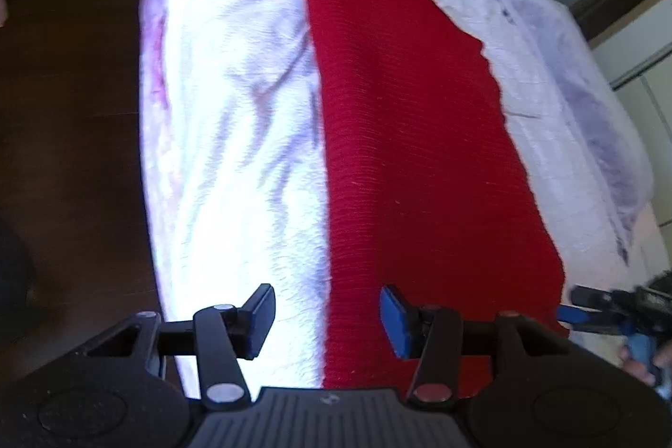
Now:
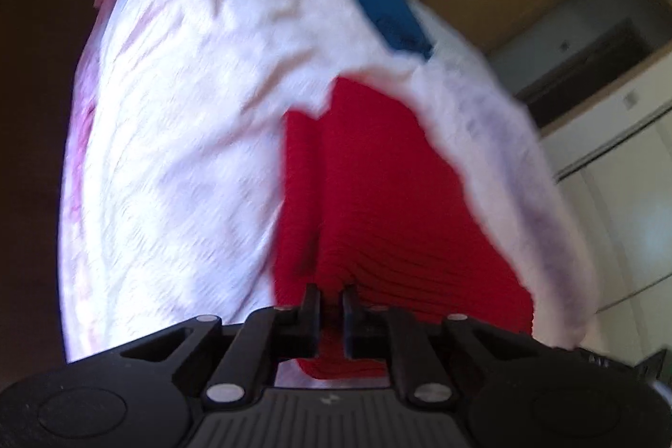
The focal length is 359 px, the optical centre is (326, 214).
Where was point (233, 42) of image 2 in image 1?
out of view
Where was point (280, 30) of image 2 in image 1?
out of view
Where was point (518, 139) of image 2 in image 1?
[553, 25]
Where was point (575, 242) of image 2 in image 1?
[621, 123]
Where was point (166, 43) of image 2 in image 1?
out of view
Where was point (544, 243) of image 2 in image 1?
[589, 121]
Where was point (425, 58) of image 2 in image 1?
out of view
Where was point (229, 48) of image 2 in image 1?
out of view
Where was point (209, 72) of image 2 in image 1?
out of view
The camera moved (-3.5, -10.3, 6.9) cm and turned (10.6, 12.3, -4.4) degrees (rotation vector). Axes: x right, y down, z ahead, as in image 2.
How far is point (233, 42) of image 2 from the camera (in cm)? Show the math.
In image 1: out of view, so can't triangulate
Estimated depth ≈ 26.0 cm
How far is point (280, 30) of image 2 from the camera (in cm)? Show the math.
In image 1: out of view, so can't triangulate
Estimated depth ≈ 31.9 cm
